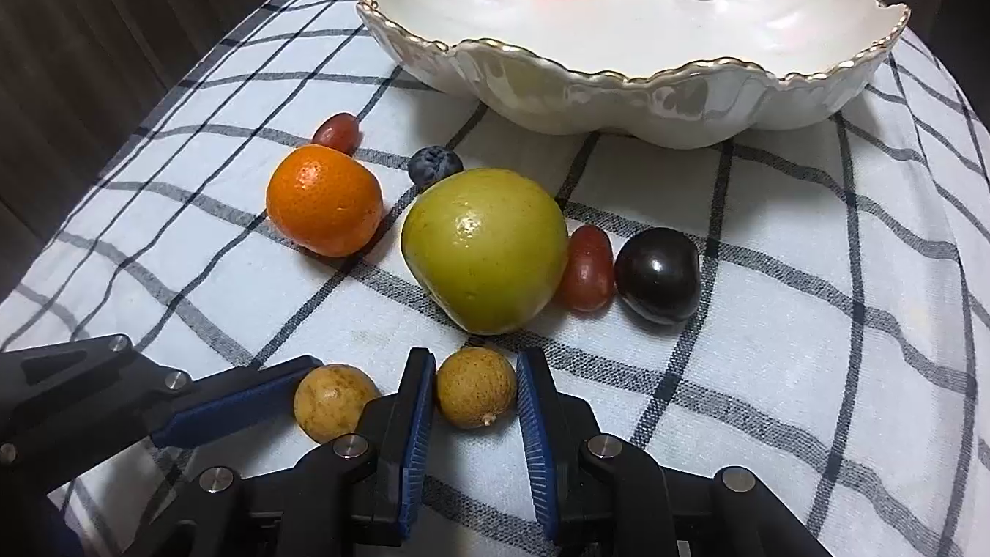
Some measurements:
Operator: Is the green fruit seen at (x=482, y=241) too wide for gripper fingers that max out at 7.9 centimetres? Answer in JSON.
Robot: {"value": false}
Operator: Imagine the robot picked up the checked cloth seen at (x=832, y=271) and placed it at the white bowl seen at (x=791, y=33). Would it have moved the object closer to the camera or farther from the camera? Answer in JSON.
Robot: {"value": "farther"}
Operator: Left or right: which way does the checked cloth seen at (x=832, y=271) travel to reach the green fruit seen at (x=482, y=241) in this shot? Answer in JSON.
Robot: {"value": "left"}
